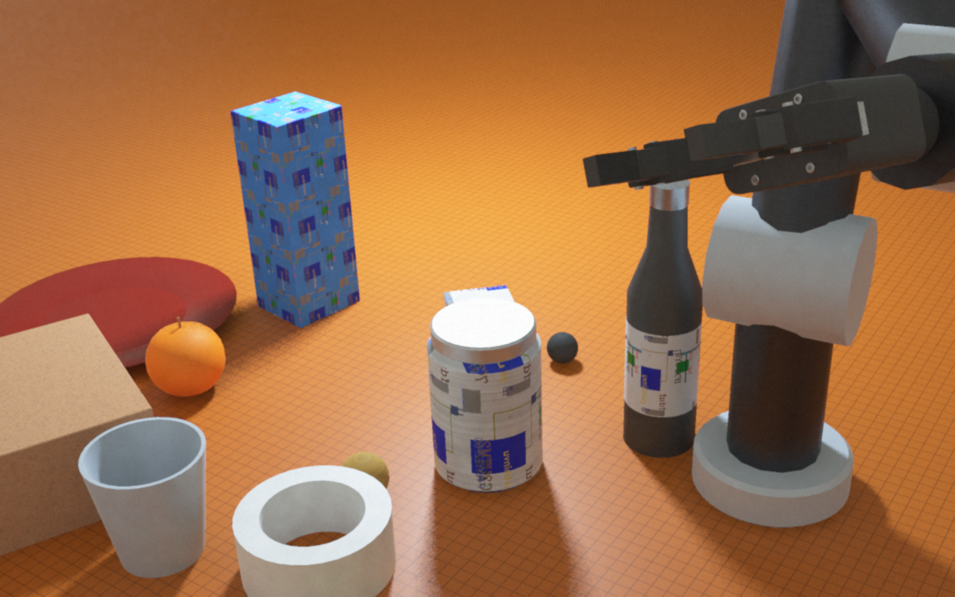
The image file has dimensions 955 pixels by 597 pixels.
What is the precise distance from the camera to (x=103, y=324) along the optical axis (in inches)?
46.36

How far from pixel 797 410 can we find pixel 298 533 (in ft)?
1.255

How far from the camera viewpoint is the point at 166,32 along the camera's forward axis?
7.468 feet

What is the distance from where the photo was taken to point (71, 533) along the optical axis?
883 millimetres

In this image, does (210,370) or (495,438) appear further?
(210,370)

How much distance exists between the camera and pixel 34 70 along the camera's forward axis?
6.767ft

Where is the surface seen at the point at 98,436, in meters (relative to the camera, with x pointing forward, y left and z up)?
(0.839, 0.278, -0.101)

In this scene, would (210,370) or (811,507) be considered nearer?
(811,507)

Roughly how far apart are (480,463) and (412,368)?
215 mm

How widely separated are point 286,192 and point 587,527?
0.446 meters

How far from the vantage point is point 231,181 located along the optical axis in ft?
5.036

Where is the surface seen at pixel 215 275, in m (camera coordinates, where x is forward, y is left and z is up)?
(1.247, 0.286, 0.025)

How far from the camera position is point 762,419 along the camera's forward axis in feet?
2.769

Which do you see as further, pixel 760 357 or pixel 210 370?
pixel 210 370

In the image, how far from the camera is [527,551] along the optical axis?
2.768 ft

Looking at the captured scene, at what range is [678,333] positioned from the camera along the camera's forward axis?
2.916 feet

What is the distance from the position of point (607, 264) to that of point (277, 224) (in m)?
0.372
